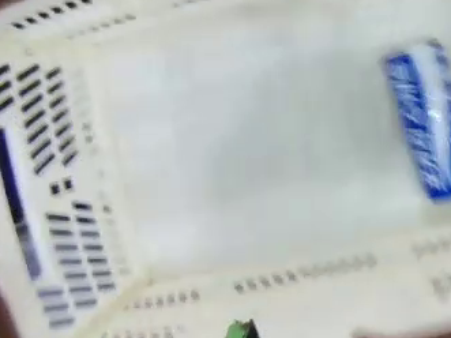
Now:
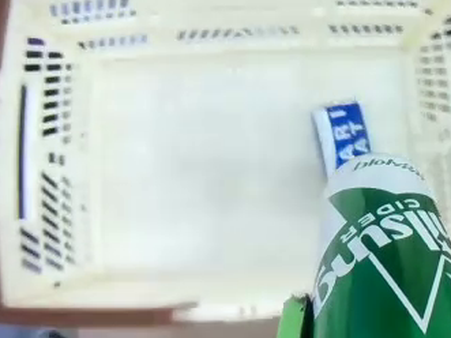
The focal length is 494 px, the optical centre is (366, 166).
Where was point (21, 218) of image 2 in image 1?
[35, 278]
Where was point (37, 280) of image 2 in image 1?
[72, 332]
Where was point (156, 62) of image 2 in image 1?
[156, 29]
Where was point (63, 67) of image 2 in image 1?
[42, 80]
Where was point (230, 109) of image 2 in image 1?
[255, 71]
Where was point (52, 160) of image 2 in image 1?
[56, 191]
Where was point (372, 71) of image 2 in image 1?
out of view
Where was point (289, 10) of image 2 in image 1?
out of view
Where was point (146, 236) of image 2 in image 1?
[184, 231]
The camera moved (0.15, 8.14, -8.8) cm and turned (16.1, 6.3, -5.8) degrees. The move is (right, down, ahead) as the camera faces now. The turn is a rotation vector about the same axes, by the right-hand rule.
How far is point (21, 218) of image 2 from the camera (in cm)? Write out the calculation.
In image 1: (35, 278)
Lens distortion: too large to triangulate
Depth by eye ≈ 30.1 cm
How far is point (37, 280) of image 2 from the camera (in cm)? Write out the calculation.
In image 1: (72, 332)
Lens distortion: too large to triangulate
Depth by eye ≈ 31.3 cm
